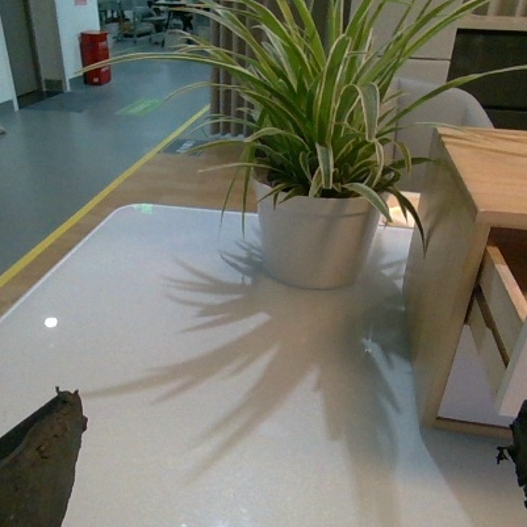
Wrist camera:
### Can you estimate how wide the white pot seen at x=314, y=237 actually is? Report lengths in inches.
Around 5.3 inches.

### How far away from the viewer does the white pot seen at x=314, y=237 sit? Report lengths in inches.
Around 24.4 inches.

